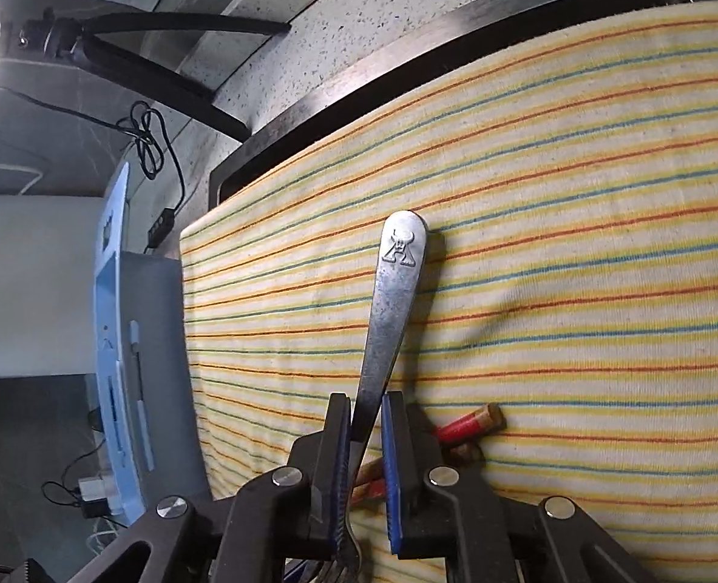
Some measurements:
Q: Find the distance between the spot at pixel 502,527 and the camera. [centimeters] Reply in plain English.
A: The spot at pixel 502,527 lies at roughly 5.9 cm from the camera.
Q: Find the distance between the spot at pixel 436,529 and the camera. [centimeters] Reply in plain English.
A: The spot at pixel 436,529 lies at roughly 6.7 cm from the camera.
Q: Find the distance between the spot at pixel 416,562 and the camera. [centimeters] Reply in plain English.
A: The spot at pixel 416,562 lies at roughly 11.6 cm from the camera.
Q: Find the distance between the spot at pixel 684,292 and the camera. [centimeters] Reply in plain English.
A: The spot at pixel 684,292 lies at roughly 6.6 cm from the camera.
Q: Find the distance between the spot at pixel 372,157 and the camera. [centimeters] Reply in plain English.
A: The spot at pixel 372,157 lies at roughly 13.5 cm from the camera.
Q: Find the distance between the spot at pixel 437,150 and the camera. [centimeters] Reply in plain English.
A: The spot at pixel 437,150 lies at roughly 11.6 cm from the camera.
